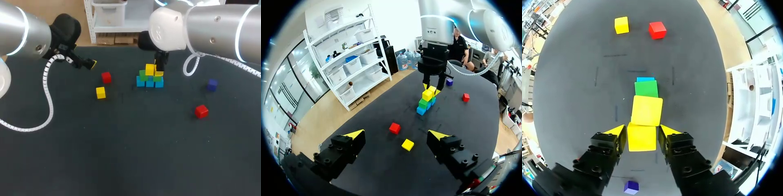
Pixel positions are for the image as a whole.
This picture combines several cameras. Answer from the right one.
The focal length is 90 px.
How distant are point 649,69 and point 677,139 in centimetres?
15.0

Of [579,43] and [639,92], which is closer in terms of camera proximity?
[639,92]

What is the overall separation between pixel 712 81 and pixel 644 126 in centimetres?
21.2

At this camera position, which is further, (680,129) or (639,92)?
(680,129)

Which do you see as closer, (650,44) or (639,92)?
(639,92)

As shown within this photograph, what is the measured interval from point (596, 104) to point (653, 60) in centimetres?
15.2

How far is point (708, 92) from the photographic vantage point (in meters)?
0.20

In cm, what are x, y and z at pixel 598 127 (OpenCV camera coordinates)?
(-11.2, 6.5, 16.9)

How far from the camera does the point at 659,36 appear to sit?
182 millimetres

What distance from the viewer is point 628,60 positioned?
0.18m

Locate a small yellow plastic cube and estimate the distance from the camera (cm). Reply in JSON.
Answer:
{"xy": [641, 139], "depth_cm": 9.4}

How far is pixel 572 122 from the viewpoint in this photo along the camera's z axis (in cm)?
15.9

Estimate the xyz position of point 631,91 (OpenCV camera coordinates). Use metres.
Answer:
(-0.040, -0.012, 0.180)

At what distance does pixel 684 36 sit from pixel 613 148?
0.888 feet

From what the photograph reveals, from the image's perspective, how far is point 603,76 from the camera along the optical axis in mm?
172

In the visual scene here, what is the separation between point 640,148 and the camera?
0.09m

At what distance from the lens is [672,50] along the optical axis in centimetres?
19.4

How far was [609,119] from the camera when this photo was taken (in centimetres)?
17.3
